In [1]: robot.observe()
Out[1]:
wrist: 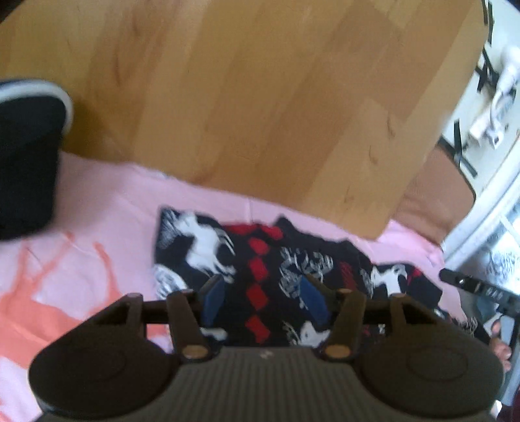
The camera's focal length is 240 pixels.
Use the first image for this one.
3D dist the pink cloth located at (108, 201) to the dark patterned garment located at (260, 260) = 7 in.
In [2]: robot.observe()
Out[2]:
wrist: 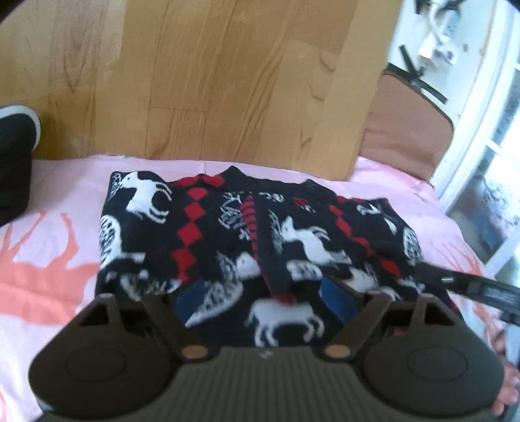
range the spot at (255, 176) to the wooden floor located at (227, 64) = 7 in.
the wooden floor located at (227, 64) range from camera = 11 in.
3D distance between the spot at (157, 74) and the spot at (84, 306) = 11 in.
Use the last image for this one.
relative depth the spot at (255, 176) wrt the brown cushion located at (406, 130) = -2 in.
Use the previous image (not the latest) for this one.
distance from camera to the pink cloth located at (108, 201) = 8 in.
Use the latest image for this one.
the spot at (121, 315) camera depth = 3 in.
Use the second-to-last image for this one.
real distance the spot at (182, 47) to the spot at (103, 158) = 7 in.
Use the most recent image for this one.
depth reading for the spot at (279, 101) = 13 in.
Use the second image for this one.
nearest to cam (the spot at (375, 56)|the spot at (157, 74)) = The spot at (157, 74).
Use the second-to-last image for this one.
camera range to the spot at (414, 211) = 17 in.
